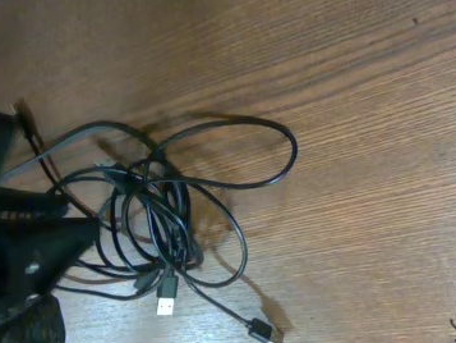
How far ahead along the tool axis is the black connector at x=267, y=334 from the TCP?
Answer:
Approx. 16.9 centimetres.
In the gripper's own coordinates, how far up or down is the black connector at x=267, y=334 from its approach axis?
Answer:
Down by 18.2 centimetres.
